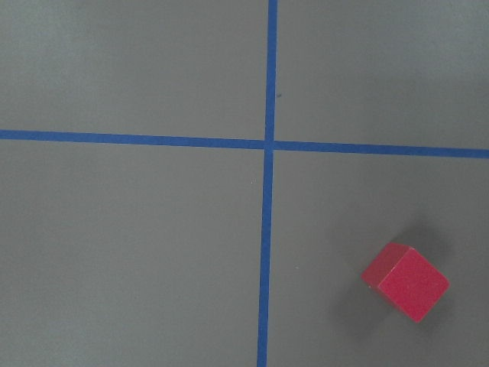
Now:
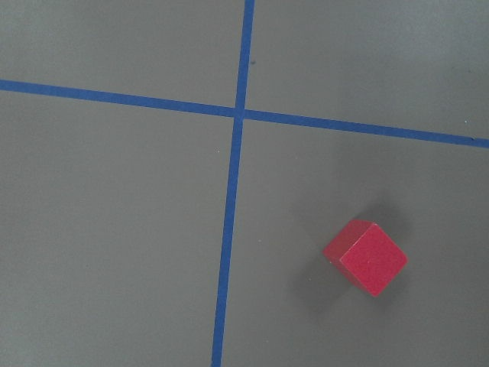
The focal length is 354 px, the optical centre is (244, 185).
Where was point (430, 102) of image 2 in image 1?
[462, 119]
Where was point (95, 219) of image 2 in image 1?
[139, 254]
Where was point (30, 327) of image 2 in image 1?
[86, 359]
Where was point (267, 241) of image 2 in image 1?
[304, 268]
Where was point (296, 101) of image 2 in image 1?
[323, 129]
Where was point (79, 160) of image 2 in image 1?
[123, 200]
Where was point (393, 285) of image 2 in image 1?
[437, 307]
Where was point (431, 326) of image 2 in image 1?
[481, 349]
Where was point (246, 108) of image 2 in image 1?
[275, 139]
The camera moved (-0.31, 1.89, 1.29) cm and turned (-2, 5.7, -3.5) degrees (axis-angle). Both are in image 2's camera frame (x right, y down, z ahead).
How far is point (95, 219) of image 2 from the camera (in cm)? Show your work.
In image 1: (139, 254)
Lens distortion: small
Corrected for the turn = (139, 254) rotated by (2, -5.7, 3.5) degrees = (96, 236)
Disparity in y = 236 - 219 = 17 px
Pixels from centre = 236 - 185 = 51 px
Depth = (focal length * move down - pixels from centre * move ahead) / disparity = (354 * 1.89 - 51 * 1.29) / 17 = (669.06 - 65.79) / 17 = 603.27 / 17 = 35.5 cm
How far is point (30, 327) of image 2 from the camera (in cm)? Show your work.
In image 1: (86, 359)
Lens distortion: small
Corrected for the turn = (86, 359) rotated by (2, -5.7, 3.5) degrees = (34, 341)
Disparity in y = 341 - 327 = 14 px
Pixels from centre = 341 - 185 = 156 px
Depth = (focal length * move down - pixels from centre * move ahead) / disparity = (354 * 1.89 - 156 * 1.29) / 14 = (669.06 - 201.24) / 14 = 467.82 / 14 = 33.4 cm
